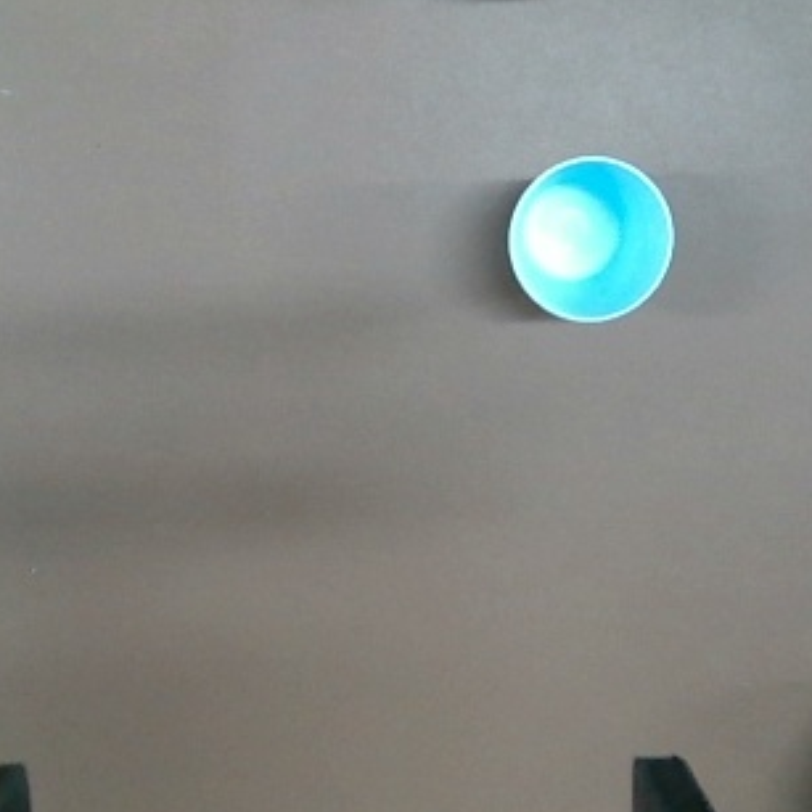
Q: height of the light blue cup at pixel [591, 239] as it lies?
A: 2.1 inches
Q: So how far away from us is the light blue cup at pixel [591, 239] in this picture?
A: 21.6 inches
